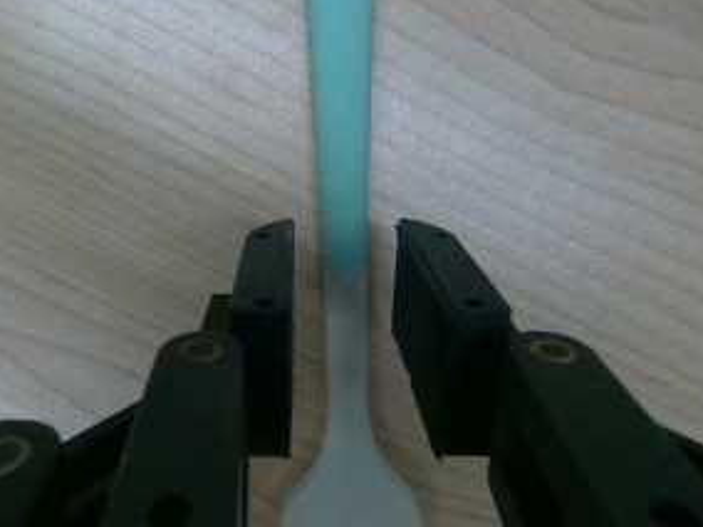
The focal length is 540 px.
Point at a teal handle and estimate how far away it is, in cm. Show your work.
Pixel: (347, 157)
Edges: (315, 105), (370, 105)
Apparent size = 370 - 315 = 55 px
Actual size ≈ 1.2 cm
Depth = focal length · actual size / apparent size = 540 · 1.2 / 55 = 11.8 cm
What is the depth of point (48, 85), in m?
0.116
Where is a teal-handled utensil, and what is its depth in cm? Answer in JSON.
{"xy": [350, 493], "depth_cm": 10.6}
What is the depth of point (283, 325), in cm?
7.4
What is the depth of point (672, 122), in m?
0.121
